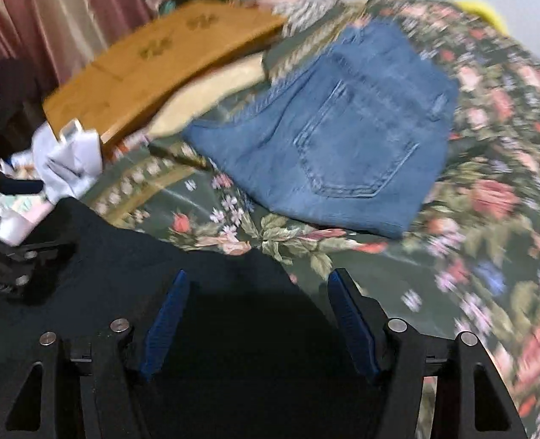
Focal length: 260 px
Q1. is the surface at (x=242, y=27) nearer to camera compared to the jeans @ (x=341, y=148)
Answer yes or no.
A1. no

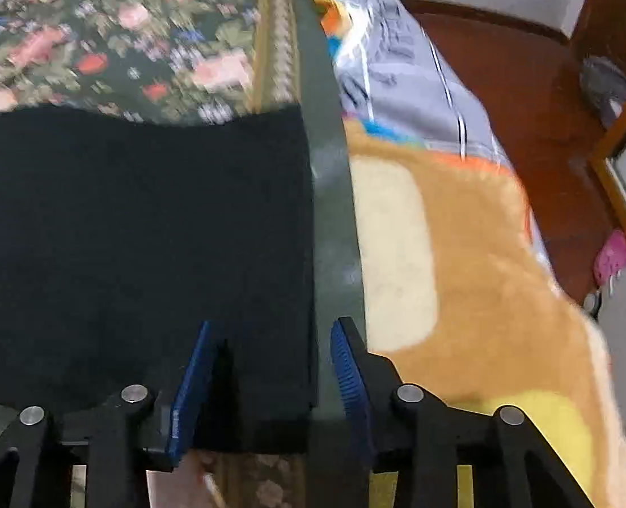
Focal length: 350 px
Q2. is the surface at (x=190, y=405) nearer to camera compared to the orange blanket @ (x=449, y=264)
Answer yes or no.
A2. yes

